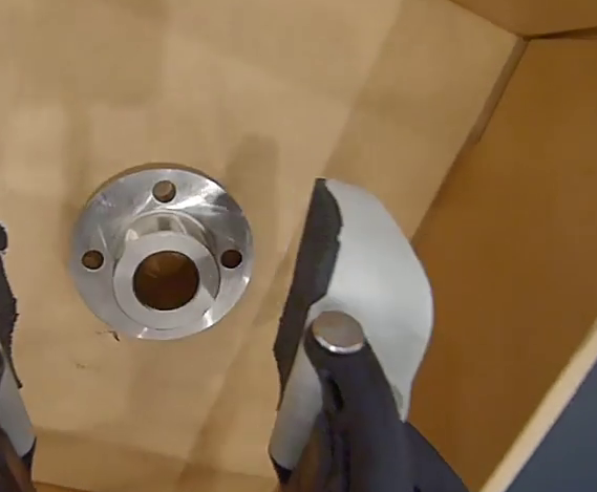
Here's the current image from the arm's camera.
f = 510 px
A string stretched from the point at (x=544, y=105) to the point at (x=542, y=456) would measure 78.7 cm.
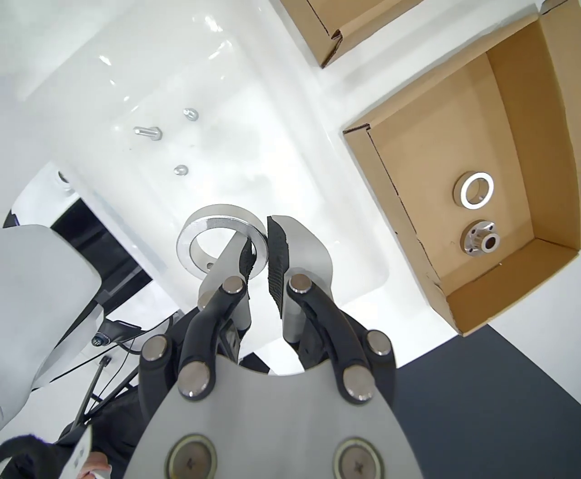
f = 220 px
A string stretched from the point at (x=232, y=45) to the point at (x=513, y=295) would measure 47.8 cm.
